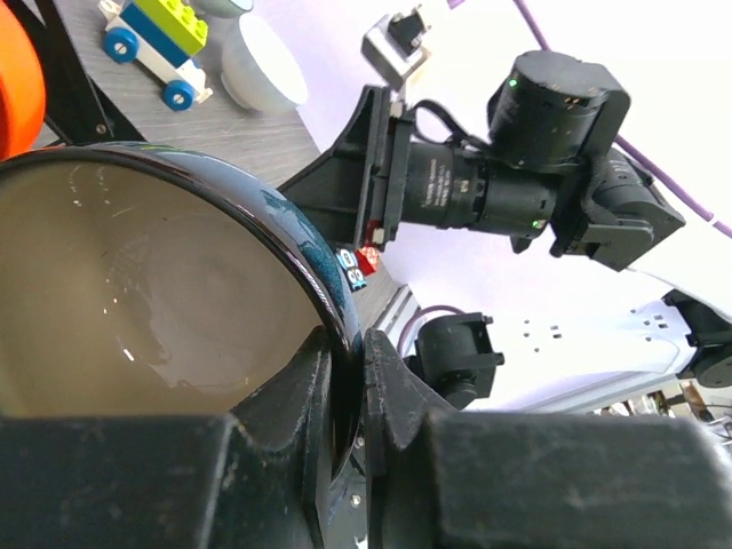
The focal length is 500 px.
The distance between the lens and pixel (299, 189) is 12.1in.
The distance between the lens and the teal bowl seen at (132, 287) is 6.6in.
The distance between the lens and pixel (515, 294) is 31.3in.
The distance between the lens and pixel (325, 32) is 29.3in.
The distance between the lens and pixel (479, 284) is 31.8in.
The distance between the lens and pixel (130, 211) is 5.8in.
